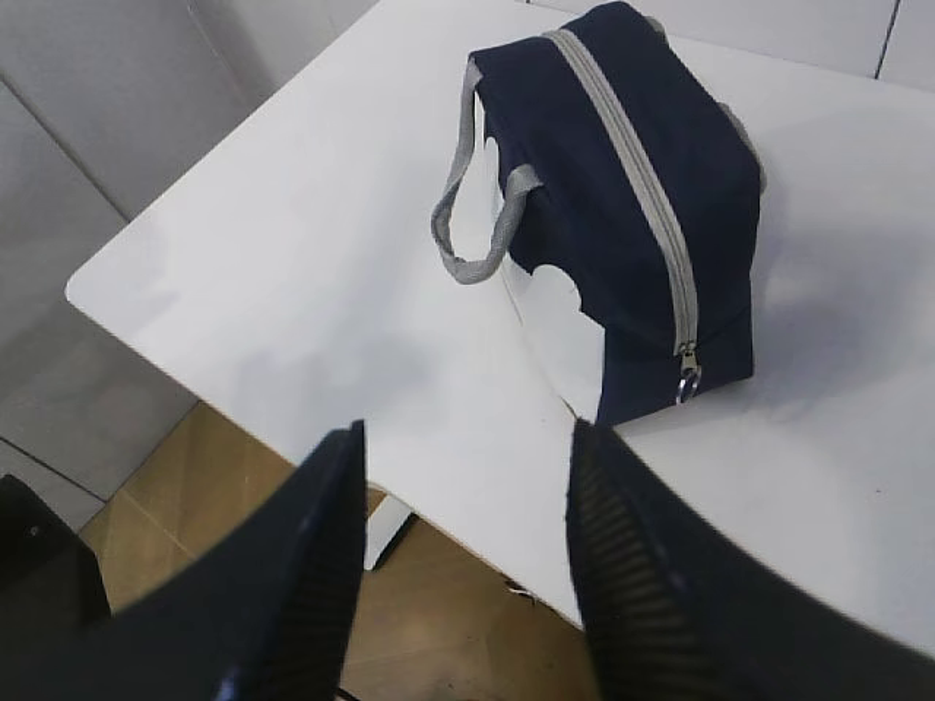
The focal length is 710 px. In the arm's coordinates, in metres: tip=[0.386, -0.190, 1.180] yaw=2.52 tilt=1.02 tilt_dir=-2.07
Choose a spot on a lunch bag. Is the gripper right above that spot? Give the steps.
Lunch bag: pixel (628, 192)
Going straight down, the gripper lands: below the image
Offset right in the image ≈ 0.061 m
Offset up in the image ≈ 0.234 m
Image right, in the arm's axes = (cos(yaw), sin(yaw)) = (cos(2.52), sin(2.52)) = (-0.813, 0.582)
Image up, in the arm's axes = (-sin(yaw), cos(yaw)) = (-0.582, -0.813)
Move = offset right × image right + offset up × image up = 0.061 × (-0.813, 0.582) + 0.234 × (-0.582, -0.813) = (-0.186, -0.155) m
Goal = tip + move = (0.386, -0.190) + (-0.186, -0.155) = (0.200, -0.345) m
Length of the move = √((-0.186)² + (-0.155)²) = 0.242 m
Lined up (within 0.02 m)? 0.242 ≥ 0.02, so no
